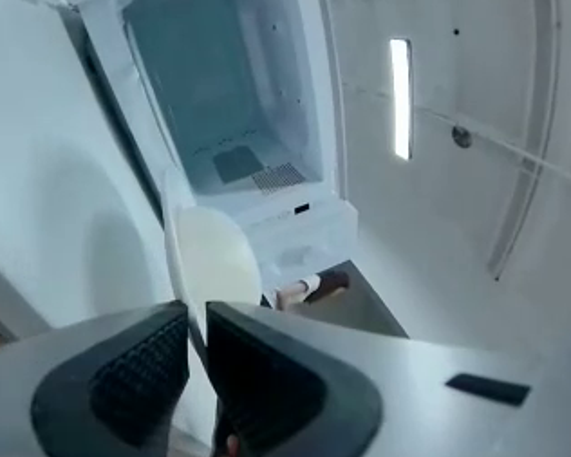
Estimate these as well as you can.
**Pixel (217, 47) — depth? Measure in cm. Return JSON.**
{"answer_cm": 41.3}

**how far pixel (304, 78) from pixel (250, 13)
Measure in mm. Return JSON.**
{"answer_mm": 199}

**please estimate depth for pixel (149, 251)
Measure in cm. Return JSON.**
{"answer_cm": 25.6}

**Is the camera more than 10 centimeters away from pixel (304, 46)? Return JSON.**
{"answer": true}

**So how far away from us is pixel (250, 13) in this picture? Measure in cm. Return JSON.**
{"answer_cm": 35.6}

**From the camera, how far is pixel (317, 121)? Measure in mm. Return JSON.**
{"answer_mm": 317}

